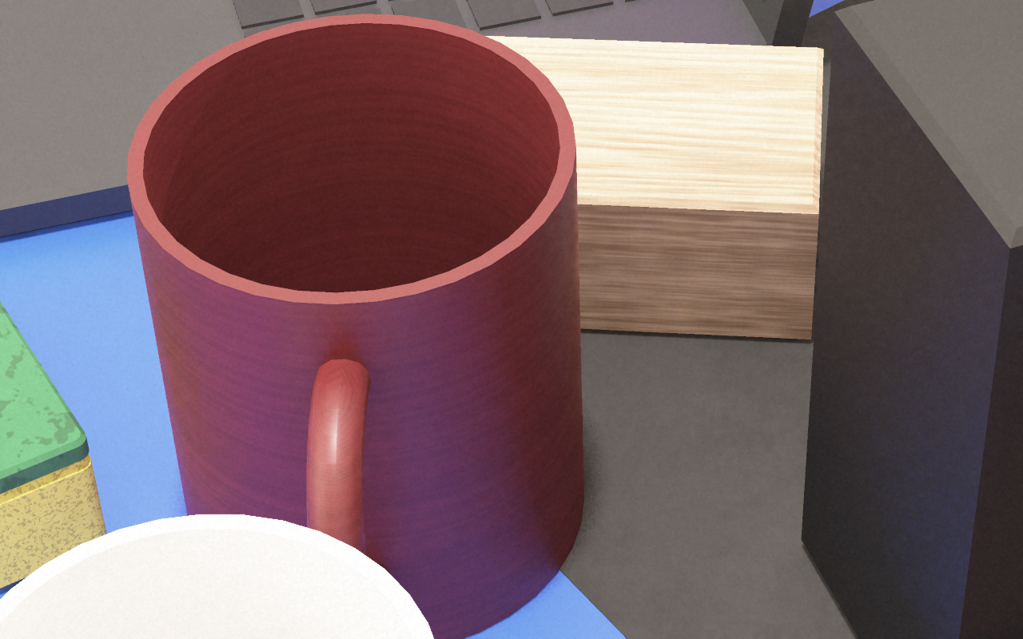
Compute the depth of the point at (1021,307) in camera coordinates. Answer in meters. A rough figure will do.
0.41 m.
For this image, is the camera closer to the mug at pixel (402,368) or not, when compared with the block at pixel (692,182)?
Yes.
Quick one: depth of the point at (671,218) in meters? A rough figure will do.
0.57 m.
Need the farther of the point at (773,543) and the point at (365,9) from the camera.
The point at (365,9).
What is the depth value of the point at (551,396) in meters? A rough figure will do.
0.51 m.
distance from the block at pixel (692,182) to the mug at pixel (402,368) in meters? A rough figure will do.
0.12 m.
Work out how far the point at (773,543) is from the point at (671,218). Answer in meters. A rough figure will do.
0.07 m.
